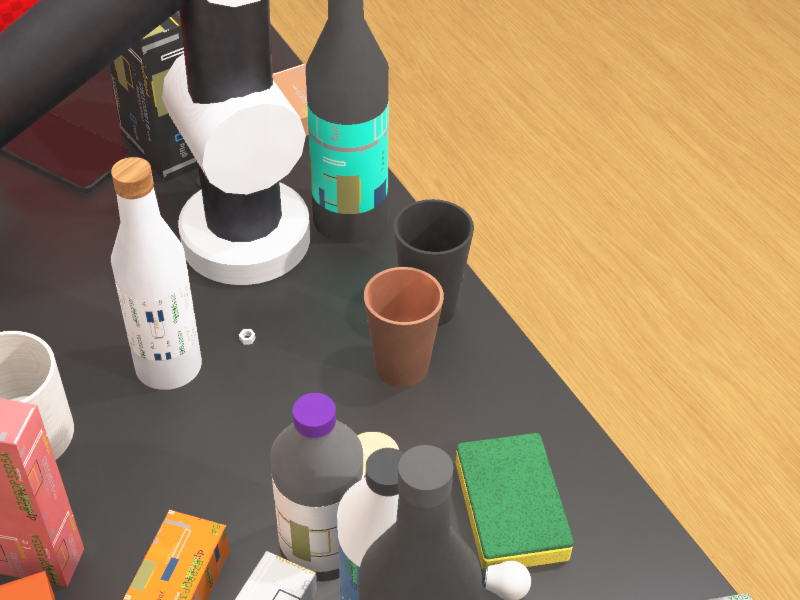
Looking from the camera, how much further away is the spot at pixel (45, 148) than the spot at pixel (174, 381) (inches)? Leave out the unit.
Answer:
8.6
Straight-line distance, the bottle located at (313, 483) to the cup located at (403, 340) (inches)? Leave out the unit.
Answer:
8.1
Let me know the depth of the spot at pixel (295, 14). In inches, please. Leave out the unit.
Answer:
123.1
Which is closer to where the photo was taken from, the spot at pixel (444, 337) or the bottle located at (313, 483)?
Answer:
bottle located at (313, 483)
